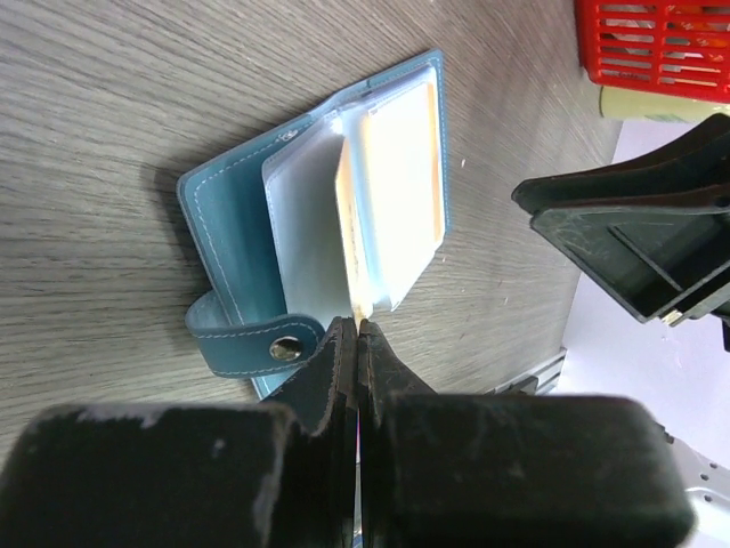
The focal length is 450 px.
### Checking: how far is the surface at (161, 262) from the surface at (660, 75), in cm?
44.0 centimeters

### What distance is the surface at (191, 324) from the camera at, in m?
0.137 meters

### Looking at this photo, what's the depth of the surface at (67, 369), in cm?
12.1 centimeters

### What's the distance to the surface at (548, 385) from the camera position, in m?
0.703 meters

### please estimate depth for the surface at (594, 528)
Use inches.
1.1 inches

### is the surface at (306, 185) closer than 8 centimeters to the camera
no

